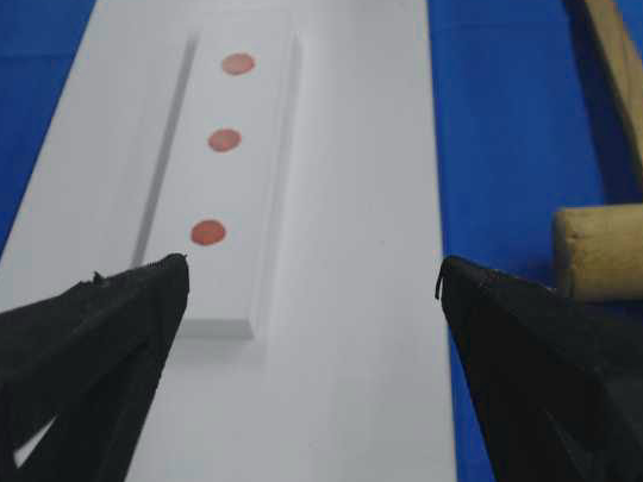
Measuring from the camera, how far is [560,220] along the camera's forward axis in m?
0.336

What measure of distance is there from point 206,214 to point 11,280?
0.104 metres

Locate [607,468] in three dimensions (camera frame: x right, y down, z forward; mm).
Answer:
(34, 27, 89)

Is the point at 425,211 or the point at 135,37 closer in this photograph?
the point at 425,211

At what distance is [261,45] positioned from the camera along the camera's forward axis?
1.449 ft

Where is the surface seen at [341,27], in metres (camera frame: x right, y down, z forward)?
(0.012, -0.134, 0.476)

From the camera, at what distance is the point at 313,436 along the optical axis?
31.0 cm

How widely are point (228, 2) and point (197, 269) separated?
0.233 m

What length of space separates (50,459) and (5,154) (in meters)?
0.349

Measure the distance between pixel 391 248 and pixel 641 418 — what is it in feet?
0.912

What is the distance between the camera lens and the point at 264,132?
397 mm

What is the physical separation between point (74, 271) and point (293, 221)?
0.366ft

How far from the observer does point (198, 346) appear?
340 mm

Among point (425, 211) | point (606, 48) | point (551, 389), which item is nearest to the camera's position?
point (551, 389)

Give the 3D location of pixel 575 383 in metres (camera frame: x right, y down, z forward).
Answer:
(0.032, 0.018, 0.096)

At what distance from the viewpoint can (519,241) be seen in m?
0.367

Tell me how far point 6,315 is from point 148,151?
0.316 m

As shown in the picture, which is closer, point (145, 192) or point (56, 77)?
point (145, 192)

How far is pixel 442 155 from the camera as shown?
0.406 m

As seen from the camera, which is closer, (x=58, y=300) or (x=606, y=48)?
(x=58, y=300)

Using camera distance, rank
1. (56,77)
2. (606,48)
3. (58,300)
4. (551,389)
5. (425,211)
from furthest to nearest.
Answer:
(56,77), (606,48), (425,211), (58,300), (551,389)

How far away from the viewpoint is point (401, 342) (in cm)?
33.4

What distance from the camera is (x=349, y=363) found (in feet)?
1.081
